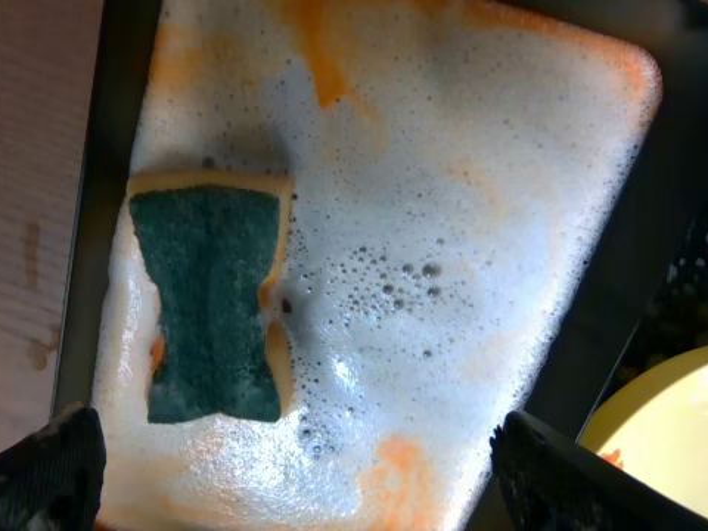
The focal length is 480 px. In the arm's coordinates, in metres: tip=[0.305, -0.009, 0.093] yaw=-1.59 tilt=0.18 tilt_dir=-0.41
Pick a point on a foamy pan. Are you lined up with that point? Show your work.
Foamy pan: at (490, 176)
Going straight down, the gripper lands at: (281, 280)
Error right in the image ≈ 0.078 m
Error up in the image ≈ 0.042 m
Image right, in the arm's axes = (cos(yaw), sin(yaw)) = (cos(-1.59), sin(-1.59)) = (-0.019, -1.000)
Image up, in the arm's axes = (-sin(yaw), cos(yaw)) = (1.000, -0.019)
Move = error right × image right + error up × image up = 0.078 × (-0.019, -1.000) + 0.042 × (1.000, -0.019) = (0.041, -0.079) m
Target = tip + move = (0.305, -0.009) + (0.041, -0.079) = (0.346, -0.088) m
Distance to move = √(0.041² + (-0.079)²) = 0.089 m
Lined up (within 0.02 m)? 0.089 ≥ 0.02, so no
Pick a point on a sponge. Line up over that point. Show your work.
Sponge: at (211, 300)
Going straight down, the gripper lands at: (281, 280)
Error right in the image ≈ -0.025 m
Error up in the image ≈ 0.000 m
Image right, in the arm's axes = (cos(yaw), sin(yaw)) = (cos(-1.59), sin(-1.59)) = (-0.019, -1.000)
Image up, in the arm's axes = (-sin(yaw), cos(yaw)) = (1.000, -0.019)
Move = error right × image right + error up × image up = -0.025 × (-0.019, -1.000) + 0.000 × (1.000, -0.019) = (0.000, 0.025) m
Target = tip + move = (0.305, -0.009) + (0.000, 0.025) = (0.305, 0.016) m
Distance to move = √(0.000² + 0.025²) = 0.025 m
Already lined up (within 0.02 m)? 0.025 ≥ 0.02, so no
